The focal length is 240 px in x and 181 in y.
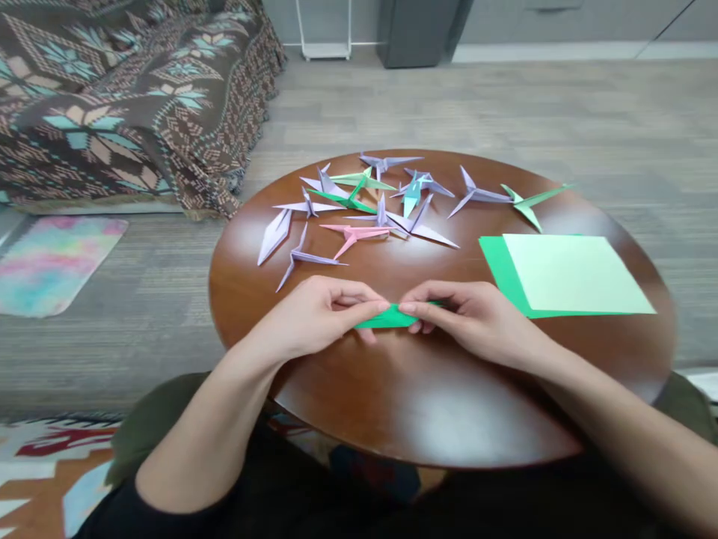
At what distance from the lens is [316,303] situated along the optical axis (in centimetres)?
18.5

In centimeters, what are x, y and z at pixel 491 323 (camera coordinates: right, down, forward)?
(10.2, 5.6, 18.9)

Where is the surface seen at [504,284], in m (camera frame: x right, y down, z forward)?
(0.185, 0.025, 0.313)

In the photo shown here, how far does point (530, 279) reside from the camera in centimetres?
31.5

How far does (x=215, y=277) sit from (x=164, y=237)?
3.660 ft

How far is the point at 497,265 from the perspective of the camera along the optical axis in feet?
1.08

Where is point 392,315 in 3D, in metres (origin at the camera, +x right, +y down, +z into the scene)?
(0.030, 0.056, 0.218)

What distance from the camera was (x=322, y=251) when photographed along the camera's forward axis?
1.201ft

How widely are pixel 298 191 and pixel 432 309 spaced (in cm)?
36.1

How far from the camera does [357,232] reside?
12.69 inches

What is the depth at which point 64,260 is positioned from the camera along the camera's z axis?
993mm

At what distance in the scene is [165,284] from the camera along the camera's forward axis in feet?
3.06

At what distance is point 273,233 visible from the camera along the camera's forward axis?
33.3 cm

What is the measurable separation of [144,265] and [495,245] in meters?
1.29

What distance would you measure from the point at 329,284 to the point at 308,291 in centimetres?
1.9

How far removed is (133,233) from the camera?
1.13 m
